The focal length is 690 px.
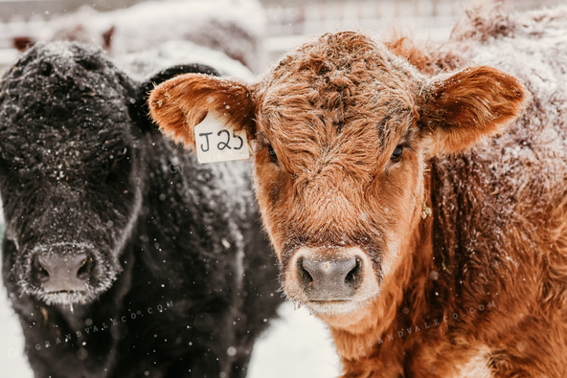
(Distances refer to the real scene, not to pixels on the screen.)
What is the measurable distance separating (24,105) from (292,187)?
1.32 meters

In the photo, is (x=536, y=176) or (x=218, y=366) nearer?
(x=536, y=176)

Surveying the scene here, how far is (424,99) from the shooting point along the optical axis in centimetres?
244

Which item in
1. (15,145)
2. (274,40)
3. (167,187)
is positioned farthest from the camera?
(274,40)

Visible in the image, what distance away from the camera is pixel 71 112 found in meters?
2.93

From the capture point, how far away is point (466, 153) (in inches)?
106

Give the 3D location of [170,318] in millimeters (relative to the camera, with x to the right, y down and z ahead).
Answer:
(-521, 594, 3167)

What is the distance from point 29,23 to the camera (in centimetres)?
1004

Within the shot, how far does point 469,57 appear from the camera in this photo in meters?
2.93

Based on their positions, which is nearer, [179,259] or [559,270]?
[559,270]

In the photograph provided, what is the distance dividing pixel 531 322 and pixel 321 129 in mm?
1009

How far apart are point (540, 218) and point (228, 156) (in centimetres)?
117

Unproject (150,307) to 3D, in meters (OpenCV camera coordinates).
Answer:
(-0.61, 0.55, 3.18)

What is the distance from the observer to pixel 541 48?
2.99 metres

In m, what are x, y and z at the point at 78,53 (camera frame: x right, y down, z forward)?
(-0.94, -0.63, 3.12)

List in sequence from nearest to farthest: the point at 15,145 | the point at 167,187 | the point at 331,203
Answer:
the point at 331,203
the point at 15,145
the point at 167,187

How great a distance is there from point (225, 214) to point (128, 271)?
23.5 inches

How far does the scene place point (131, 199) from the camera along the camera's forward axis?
10.1 ft

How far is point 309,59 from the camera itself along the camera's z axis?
2.43 m

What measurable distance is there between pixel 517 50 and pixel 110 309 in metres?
2.14

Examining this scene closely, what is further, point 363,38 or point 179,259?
point 179,259

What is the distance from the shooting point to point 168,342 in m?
3.16

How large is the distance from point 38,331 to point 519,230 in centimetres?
213
